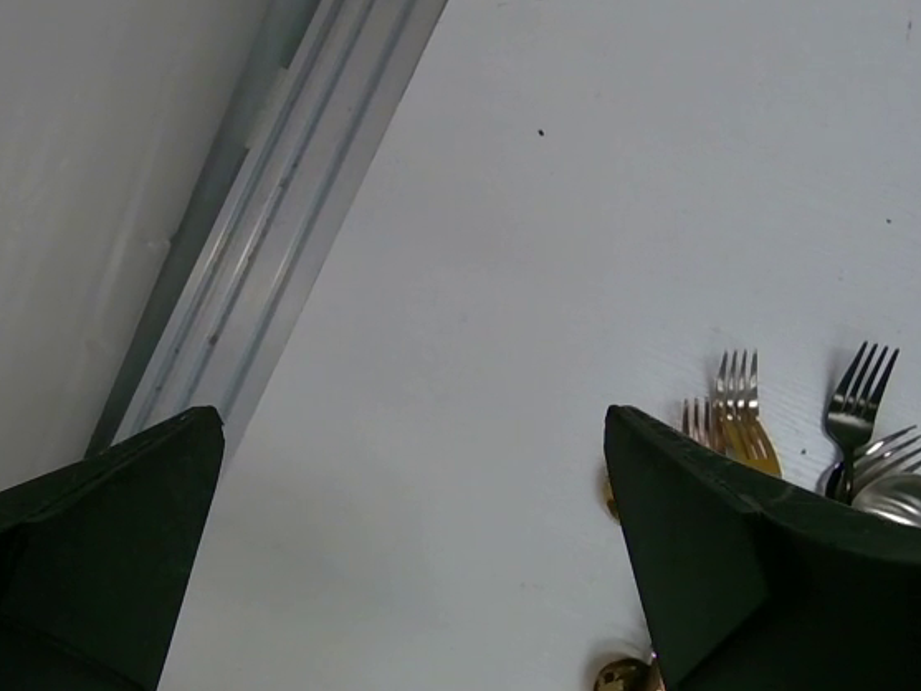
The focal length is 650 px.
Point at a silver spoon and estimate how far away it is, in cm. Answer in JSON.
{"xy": [900, 498], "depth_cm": 34.7}
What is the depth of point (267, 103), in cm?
52.7
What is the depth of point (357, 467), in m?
0.407
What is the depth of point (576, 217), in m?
0.419
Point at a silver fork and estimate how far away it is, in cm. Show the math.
Pixel: (852, 407)
Edges: (827, 412), (872, 426)
Span in pixels = sqrt((872 - 827)^2 + (426 - 412)^2) = 47 px
Physical span: about 2.6 cm
Distance = focal length * physical span / span in pixels = 650 * 2.6 / 47 = 36.0 cm
